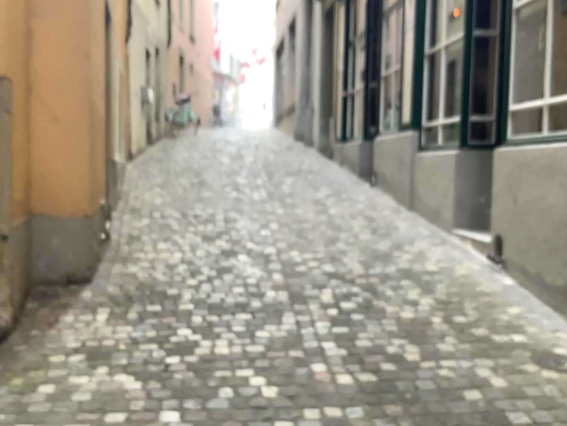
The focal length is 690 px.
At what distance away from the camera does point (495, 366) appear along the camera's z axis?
3.42 meters

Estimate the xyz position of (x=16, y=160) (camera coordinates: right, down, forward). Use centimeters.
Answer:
(-156, -31, 405)

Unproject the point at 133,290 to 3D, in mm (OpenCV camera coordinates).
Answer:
(-987, 511, 4551)

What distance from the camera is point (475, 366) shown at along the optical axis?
3.42 meters

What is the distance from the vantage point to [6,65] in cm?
378

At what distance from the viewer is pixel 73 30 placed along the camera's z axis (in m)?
4.55

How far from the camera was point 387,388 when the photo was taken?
10.4 ft

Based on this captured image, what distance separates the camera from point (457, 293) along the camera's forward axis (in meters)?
4.50

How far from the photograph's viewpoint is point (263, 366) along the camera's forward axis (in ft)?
11.1

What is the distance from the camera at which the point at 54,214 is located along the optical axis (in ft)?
15.2

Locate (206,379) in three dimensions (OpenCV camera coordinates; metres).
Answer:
(-0.36, 0.78, 3.22)

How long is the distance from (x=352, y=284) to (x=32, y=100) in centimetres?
244

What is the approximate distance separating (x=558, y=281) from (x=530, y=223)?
0.56 meters

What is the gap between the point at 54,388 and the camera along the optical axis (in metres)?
3.05
